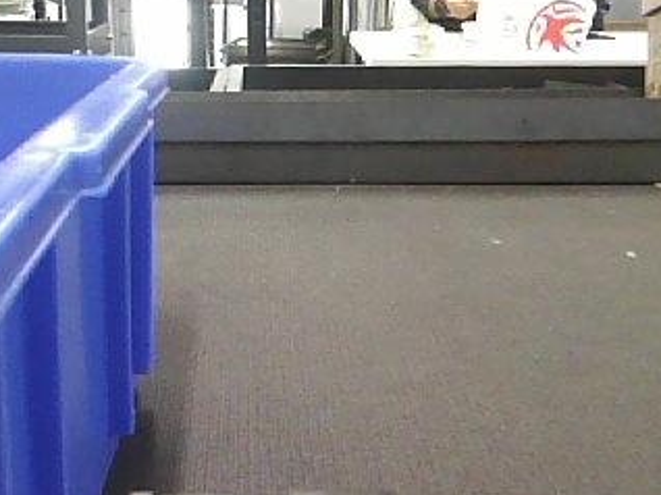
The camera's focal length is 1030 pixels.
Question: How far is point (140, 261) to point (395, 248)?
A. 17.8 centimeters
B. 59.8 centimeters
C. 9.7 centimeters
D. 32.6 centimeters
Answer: D

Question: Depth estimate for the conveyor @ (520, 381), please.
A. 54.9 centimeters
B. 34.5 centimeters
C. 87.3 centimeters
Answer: A

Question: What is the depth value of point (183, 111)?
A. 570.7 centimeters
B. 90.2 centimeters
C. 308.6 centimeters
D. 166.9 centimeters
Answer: B

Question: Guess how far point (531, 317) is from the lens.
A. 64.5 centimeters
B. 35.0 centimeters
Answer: A

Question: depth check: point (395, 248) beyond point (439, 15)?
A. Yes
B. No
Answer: B

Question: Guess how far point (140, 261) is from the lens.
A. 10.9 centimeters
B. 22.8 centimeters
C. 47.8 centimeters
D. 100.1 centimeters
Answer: C

